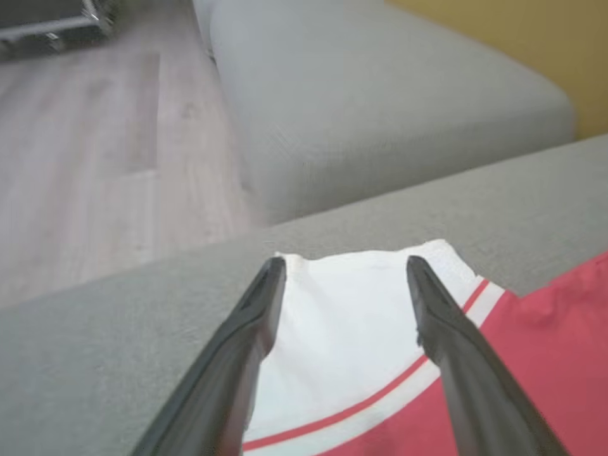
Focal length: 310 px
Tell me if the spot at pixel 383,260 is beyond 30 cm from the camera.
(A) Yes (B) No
B
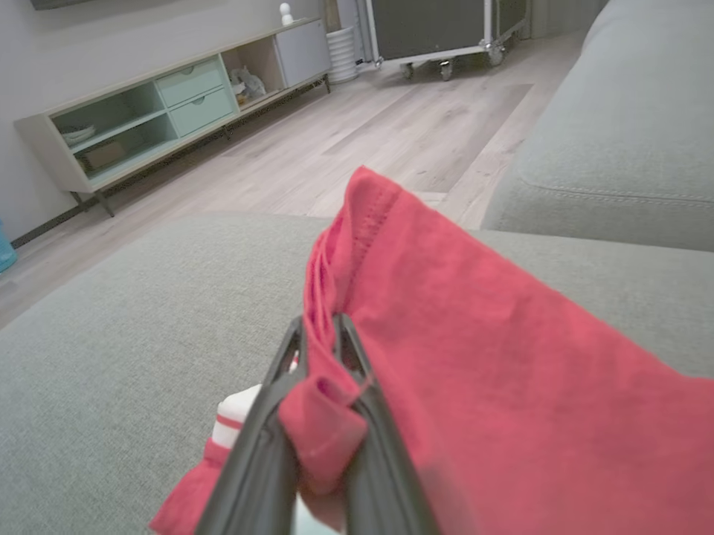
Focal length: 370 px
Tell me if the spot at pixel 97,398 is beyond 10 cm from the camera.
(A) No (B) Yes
B
